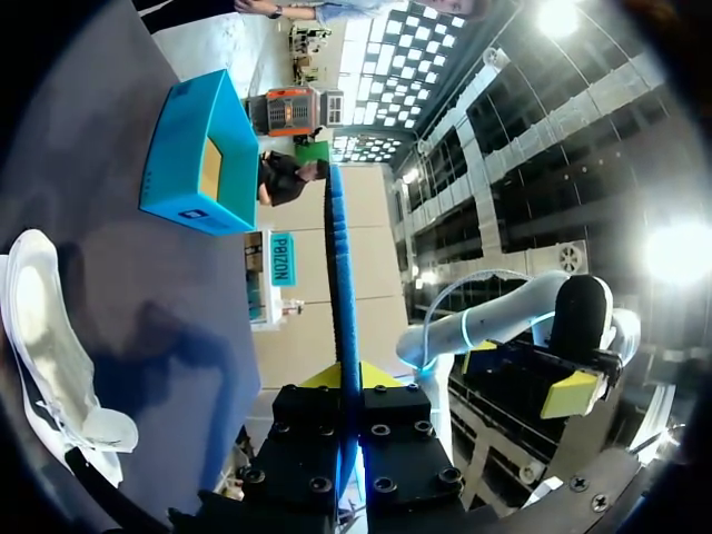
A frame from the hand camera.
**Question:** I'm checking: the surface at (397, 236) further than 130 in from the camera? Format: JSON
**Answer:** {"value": true}

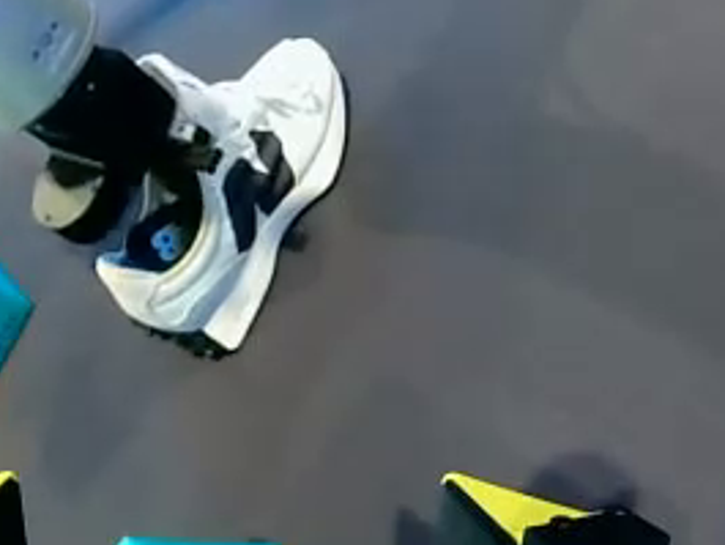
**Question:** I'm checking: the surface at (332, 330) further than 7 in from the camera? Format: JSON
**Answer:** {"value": true}

